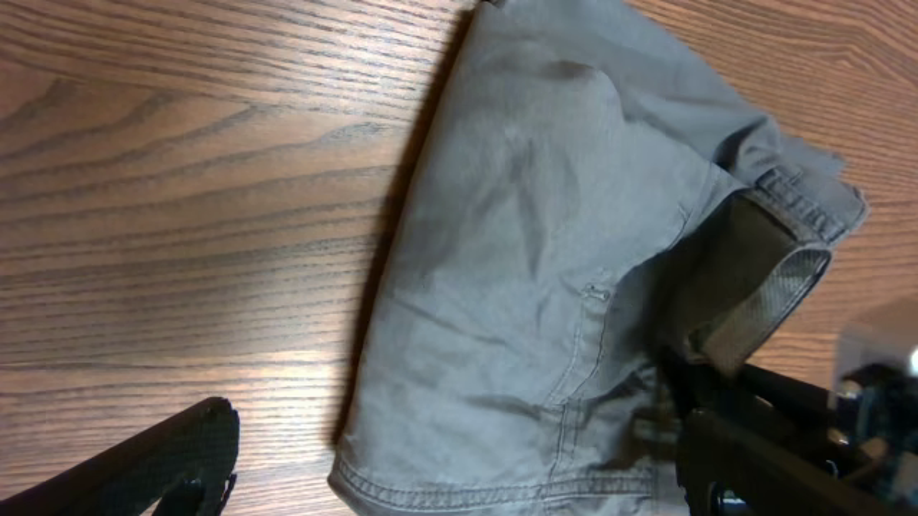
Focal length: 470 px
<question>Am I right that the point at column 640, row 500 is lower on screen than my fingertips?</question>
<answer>Yes.</answer>
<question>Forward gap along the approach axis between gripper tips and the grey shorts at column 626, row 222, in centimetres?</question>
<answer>~15 cm.</answer>
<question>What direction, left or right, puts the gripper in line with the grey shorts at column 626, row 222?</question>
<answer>Right.</answer>
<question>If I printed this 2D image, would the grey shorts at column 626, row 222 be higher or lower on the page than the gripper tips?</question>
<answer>Higher.</answer>
